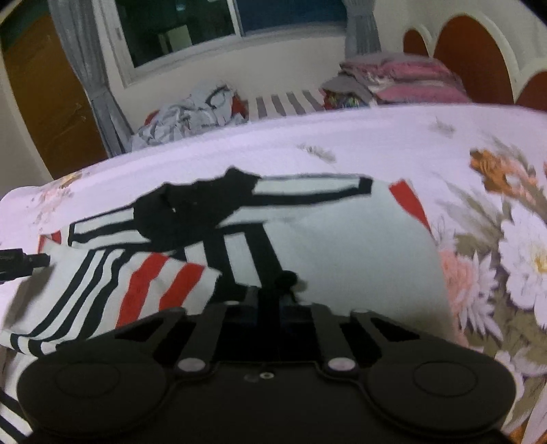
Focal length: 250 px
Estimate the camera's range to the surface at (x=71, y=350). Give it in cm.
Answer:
approx. 5.0cm
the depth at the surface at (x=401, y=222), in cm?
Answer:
approx. 18.5cm
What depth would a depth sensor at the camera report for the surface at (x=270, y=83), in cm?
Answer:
approx. 152.1cm
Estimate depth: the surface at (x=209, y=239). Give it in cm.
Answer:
approx. 22.1cm
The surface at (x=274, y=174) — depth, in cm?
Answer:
approx. 29.0cm
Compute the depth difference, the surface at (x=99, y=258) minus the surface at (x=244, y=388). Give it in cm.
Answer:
approx. 17.1cm
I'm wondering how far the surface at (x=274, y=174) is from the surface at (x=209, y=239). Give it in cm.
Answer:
approx. 11.7cm
